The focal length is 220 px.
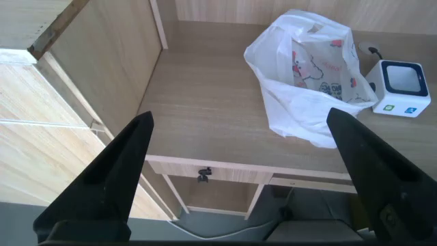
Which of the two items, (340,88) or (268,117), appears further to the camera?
(340,88)

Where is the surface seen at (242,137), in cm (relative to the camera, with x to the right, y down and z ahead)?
(4.9, 1.6, 47.4)

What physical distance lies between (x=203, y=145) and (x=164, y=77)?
0.22 m

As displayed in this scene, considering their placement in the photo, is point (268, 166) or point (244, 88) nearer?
point (268, 166)

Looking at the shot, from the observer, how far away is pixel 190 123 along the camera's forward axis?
0.49 meters

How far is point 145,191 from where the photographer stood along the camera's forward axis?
62.4 cm

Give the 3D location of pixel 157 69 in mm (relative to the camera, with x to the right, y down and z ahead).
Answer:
(-155, -153, 584)

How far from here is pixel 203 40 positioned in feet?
2.13

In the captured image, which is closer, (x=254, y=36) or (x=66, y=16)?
(x=66, y=16)

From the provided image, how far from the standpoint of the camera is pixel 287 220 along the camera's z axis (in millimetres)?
1045

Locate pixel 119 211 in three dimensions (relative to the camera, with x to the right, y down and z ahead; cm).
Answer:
(-3.8, 3.2, 8.9)

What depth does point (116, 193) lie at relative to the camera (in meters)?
0.09

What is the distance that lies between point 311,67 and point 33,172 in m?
0.75

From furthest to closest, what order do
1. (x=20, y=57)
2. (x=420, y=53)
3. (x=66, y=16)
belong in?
1. (x=420, y=53)
2. (x=66, y=16)
3. (x=20, y=57)

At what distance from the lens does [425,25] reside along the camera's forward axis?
2.093 ft

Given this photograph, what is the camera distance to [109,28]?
1.224 ft

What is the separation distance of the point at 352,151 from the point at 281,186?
107.0 centimetres

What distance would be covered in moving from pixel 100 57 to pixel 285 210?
3.193 feet

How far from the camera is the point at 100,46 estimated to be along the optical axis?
0.35m

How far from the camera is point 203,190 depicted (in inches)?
39.10

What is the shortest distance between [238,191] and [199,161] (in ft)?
1.96

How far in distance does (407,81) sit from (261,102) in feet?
1.00

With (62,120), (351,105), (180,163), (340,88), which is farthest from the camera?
(340,88)
